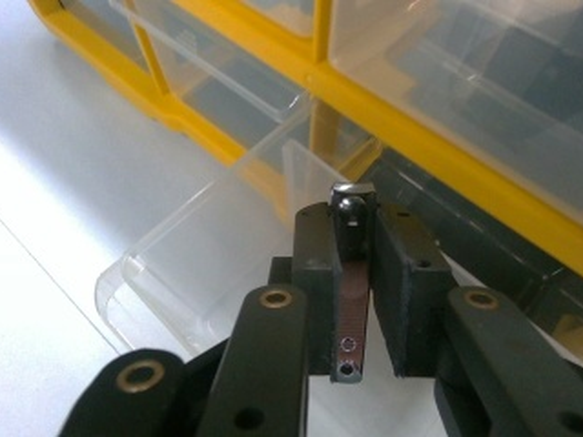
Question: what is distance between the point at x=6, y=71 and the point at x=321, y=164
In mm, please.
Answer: About 284 millimetres.

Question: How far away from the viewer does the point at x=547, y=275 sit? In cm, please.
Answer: About 18.3 centimetres.

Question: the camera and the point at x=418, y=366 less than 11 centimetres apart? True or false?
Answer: True.

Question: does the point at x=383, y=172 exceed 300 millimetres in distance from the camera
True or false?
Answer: False.

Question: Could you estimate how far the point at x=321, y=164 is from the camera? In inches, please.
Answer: About 5.3 inches.

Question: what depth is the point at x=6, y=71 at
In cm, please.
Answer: About 29.8 centimetres.

